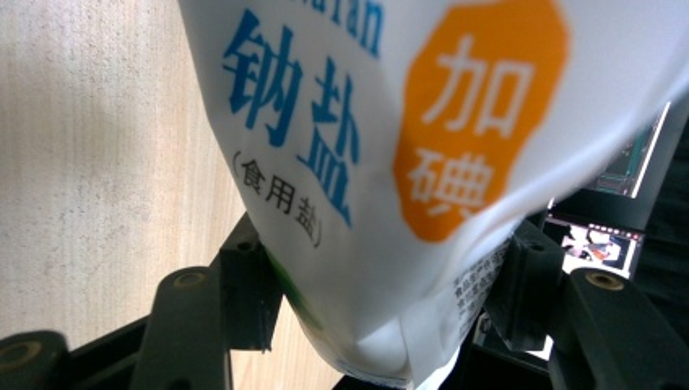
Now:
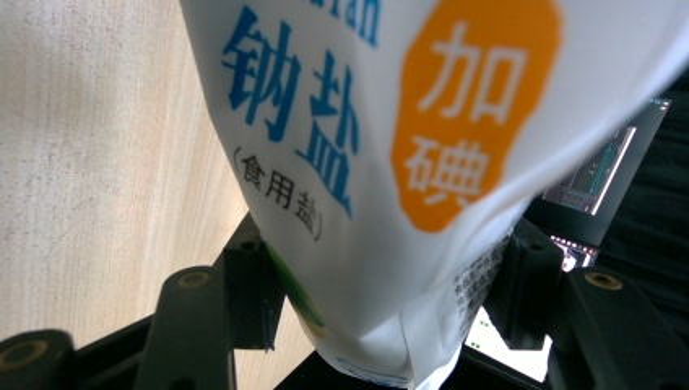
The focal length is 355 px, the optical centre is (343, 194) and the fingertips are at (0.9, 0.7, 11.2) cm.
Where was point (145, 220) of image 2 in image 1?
[175, 243]
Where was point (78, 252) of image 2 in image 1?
[114, 281]
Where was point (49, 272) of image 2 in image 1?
[88, 303]
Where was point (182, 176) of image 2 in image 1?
[208, 196]
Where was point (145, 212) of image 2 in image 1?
[175, 235]
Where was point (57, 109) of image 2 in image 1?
[83, 142]
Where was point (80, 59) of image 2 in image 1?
[100, 91]
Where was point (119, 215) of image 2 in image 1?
[150, 241]
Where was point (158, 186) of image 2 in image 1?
[185, 209]
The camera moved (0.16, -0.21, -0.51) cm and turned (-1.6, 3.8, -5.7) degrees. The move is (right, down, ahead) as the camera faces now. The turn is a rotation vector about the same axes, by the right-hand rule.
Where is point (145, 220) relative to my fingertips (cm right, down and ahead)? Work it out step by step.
Match in image 1: (175, 243)
Lens distortion: small
Corrected for the turn = (175, 243) rotated by (1.6, -3.8, 5.7) degrees = (142, 216)
Parallax in y = 216 - 220 = -4 px, too small to triangulate
Depth ≈ 18.4 cm
Right of the camera = (x - centre x) × depth / focal length = (145 - 343) × 18.4 / 355 = -10.3 cm
Down from the camera = (y - centre y) × depth / focal length = (220 - 194) × 18.4 / 355 = 1.3 cm
From the fingertips = (right, down, depth) - fingertips = (-10.3, 1.3, 18.4) - (0.9, 0.7, 11.2) = (-11.2, 0.6, 7.2) cm
Between the fingers? no
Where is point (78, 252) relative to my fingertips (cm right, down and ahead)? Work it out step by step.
Match in image 1: (114, 281)
Lens distortion: small
Corrected for the turn = (114, 281) rotated by (1.6, -3.8, 5.7) degrees = (73, 249)
Parallax in x = 73 - 78 = -5 px, too small to triangulate
Depth ≈ 15.9 cm
Right of the camera = (x - centre x) × depth / focal length = (78 - 343) × 15.9 / 355 = -11.9 cm
Down from the camera = (y - centre y) × depth / focal length = (252 - 194) × 15.9 / 355 = 2.6 cm
From the fingertips = (right, down, depth) - fingertips = (-11.9, 2.6, 15.9) - (0.9, 0.7, 11.2) = (-12.8, 1.9, 4.7) cm
Between the fingers? no
